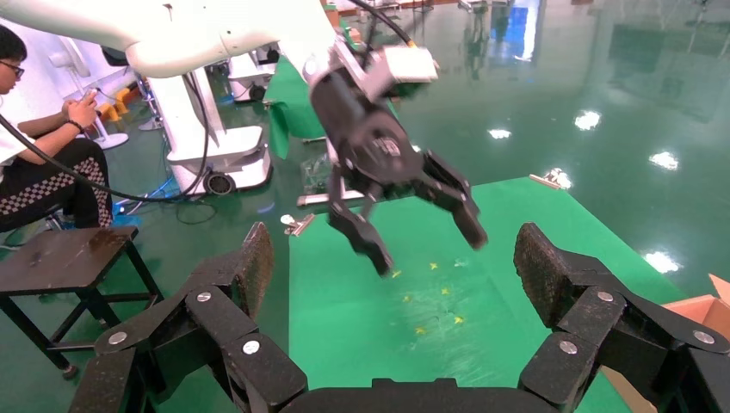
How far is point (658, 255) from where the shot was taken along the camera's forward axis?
4.874ft

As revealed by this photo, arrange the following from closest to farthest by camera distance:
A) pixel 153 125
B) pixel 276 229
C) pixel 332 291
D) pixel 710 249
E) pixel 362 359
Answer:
pixel 362 359 → pixel 332 291 → pixel 710 249 → pixel 276 229 → pixel 153 125

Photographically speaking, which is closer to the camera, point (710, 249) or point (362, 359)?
point (362, 359)

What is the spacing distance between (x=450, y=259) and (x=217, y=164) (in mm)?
1889

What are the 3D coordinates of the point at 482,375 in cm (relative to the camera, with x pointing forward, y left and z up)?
(47.8, -14.7, -21.1)

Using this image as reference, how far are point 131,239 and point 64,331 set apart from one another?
539 millimetres

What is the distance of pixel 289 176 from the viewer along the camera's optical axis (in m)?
2.469

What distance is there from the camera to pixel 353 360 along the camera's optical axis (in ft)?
1.678

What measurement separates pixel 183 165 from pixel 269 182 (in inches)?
20.10

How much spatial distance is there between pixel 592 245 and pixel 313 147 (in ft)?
7.728

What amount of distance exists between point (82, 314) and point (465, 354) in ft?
5.828

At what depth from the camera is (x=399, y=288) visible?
0.616 m

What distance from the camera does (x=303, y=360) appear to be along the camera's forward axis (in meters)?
0.518

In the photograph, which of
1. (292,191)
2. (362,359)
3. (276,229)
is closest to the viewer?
(362,359)

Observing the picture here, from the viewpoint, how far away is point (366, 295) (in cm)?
60.7

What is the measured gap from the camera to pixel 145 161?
9.236ft

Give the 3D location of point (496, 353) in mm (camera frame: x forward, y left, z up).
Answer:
(503, -173, -192)

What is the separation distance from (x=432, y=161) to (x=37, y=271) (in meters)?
1.302

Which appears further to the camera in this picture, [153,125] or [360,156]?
[153,125]

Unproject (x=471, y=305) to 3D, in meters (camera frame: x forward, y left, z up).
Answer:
(0.572, -0.158, -0.145)

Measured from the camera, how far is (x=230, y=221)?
82.31 inches

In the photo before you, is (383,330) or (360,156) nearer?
(360,156)

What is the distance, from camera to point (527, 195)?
2.648ft
